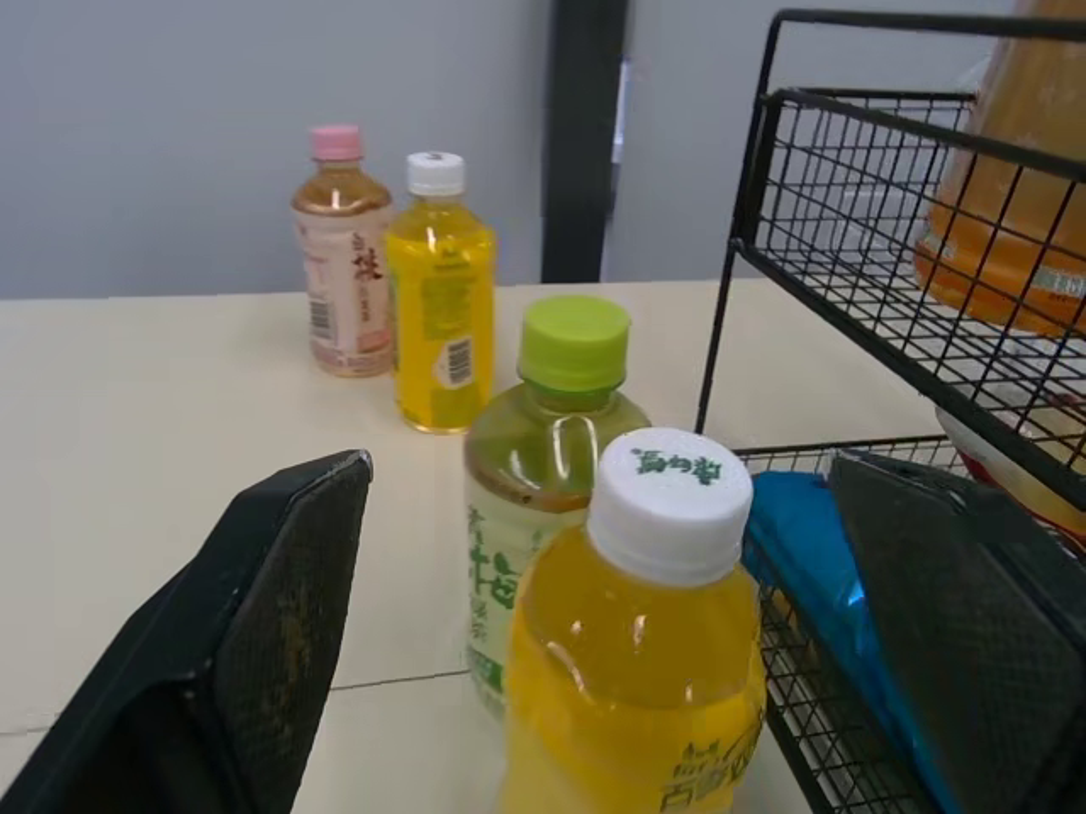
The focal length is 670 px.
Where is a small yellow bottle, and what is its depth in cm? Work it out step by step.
Position in the image: (443, 250)
Edges: (442, 153), (442, 431)
Span in pixels = 431 − 153 = 278 px
True span ≈ 15.3 cm
Depth = focal length × true span / span in pixels = 670 × 15.3 / 278 = 36.9 cm
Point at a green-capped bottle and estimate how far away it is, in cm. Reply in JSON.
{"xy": [533, 448], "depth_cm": 18.6}
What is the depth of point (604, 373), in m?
0.177
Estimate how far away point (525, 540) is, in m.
0.190
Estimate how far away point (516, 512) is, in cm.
18.6
